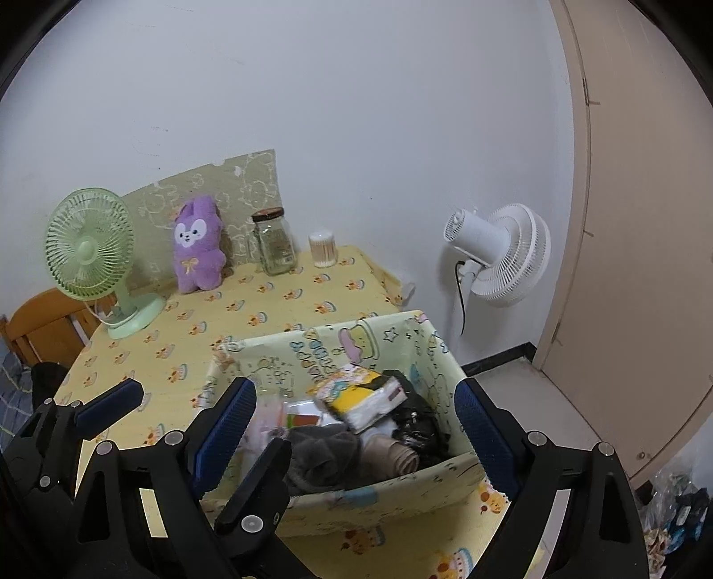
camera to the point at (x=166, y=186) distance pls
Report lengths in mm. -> About 522 mm
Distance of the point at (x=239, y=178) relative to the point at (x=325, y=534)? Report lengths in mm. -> About 689 mm
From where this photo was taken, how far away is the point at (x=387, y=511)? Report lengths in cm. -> About 13.9 cm
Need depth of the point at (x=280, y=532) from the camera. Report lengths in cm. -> About 14.2 cm
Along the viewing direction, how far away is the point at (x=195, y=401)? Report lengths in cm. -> About 29.7 cm
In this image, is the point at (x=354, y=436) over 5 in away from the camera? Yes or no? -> Yes
